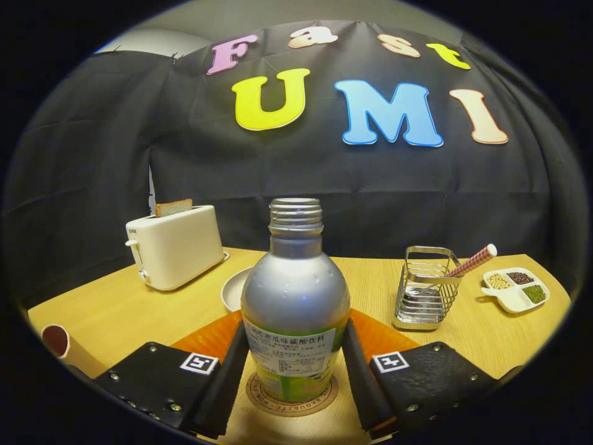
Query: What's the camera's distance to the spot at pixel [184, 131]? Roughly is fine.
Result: 0.71 meters
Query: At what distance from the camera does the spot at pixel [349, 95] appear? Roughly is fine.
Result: 0.49 meters
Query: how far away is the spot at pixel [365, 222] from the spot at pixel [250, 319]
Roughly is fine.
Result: 0.53 meters
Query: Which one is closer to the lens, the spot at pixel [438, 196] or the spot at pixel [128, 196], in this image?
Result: The spot at pixel [438, 196]
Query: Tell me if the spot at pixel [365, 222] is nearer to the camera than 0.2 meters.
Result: No
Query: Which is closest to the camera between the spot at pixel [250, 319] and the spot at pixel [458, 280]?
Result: The spot at pixel [250, 319]
